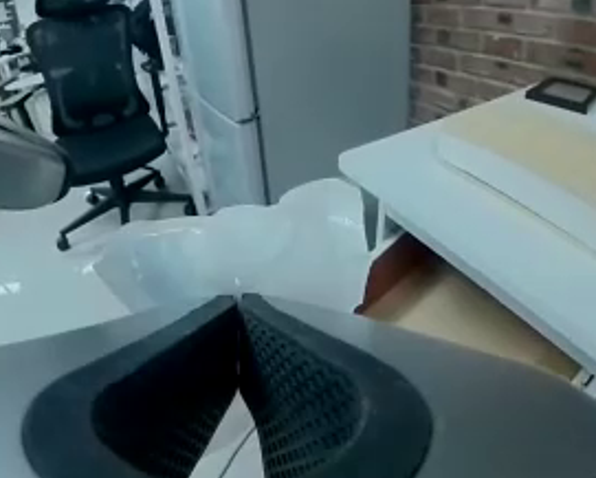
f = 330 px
Tell me how far it is between the surface at (179,51) and the surface at (425,183). Report lengths in cm. Roughly is fine.

A string stretched from the surface at (179,51) to the surface at (425,183) would measure 98 centimeters.

What's the depth of the surface at (179,51) in this frame (cm)? Roughly is fine.

The distance between the lens and the surface at (179,51) is 95 centimeters.

Looking at this photo, is the surface at (337,122) or the surface at (542,98) farther from where the picture was taken?

Comparing the surface at (542,98) and the surface at (337,122), the more distant object is the surface at (337,122).

